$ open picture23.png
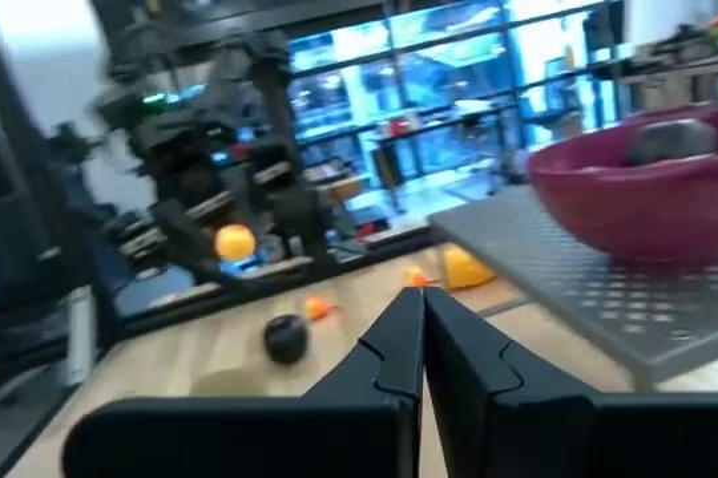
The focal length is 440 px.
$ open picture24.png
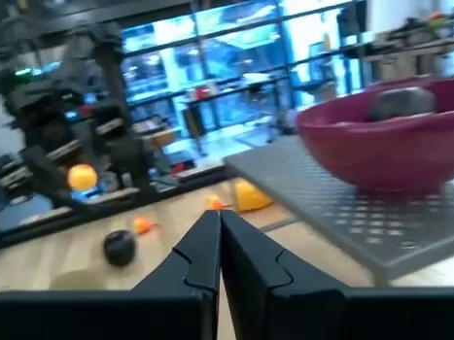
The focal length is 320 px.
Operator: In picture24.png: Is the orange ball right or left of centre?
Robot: left
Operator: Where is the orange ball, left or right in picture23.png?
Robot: left
